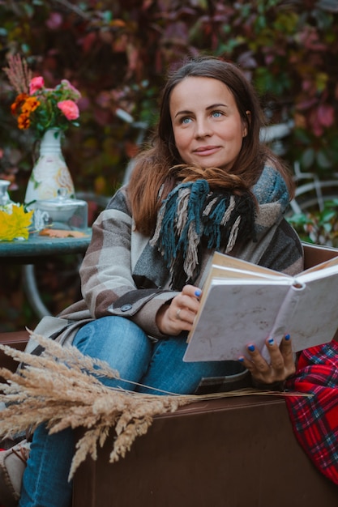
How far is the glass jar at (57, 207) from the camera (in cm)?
473.3
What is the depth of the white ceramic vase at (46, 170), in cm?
497.9
